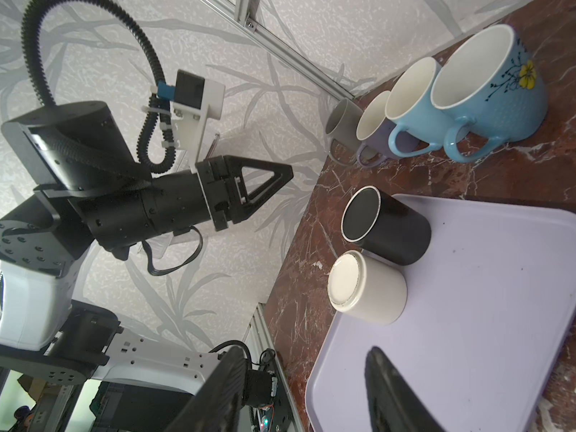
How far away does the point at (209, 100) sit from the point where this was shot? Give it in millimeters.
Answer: 250 millimeters
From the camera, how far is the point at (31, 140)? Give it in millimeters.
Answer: 194 millimeters
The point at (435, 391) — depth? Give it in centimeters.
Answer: 25.3 centimeters
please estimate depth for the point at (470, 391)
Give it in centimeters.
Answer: 22.6 centimeters
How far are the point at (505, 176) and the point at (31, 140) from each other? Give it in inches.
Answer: 17.9 inches
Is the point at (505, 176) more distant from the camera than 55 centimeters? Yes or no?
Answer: no
